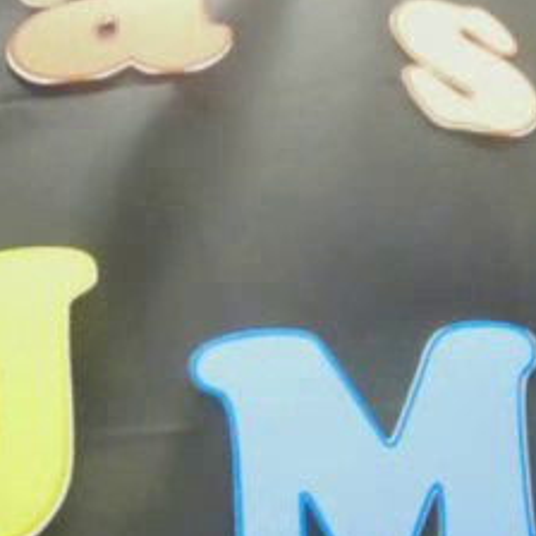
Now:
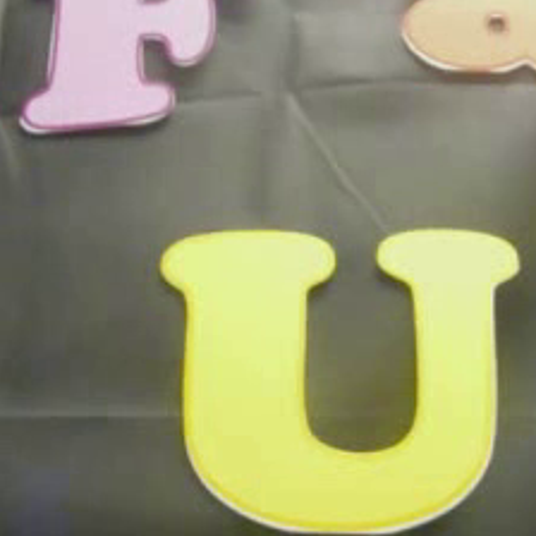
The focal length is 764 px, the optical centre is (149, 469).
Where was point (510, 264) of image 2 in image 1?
[88, 277]
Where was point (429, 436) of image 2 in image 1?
[3, 464]
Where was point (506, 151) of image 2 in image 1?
[100, 160]
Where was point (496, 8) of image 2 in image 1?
[109, 13]
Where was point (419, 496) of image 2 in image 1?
out of view
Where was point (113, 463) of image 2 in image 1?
out of view
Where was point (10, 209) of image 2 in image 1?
out of view
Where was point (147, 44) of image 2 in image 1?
out of view
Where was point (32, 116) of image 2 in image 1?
out of view
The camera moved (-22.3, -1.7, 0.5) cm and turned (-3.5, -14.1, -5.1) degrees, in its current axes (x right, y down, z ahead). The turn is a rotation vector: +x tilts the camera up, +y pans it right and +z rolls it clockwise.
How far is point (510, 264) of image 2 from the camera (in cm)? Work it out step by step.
Same point in image 1: (88, 277)
Lens distortion: too large to triangulate
Depth ≈ 69.6 cm
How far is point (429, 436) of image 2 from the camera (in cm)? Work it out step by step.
Same point in image 1: (3, 464)
Lens distortion: too large to triangulate
Depth ≈ 70.4 cm
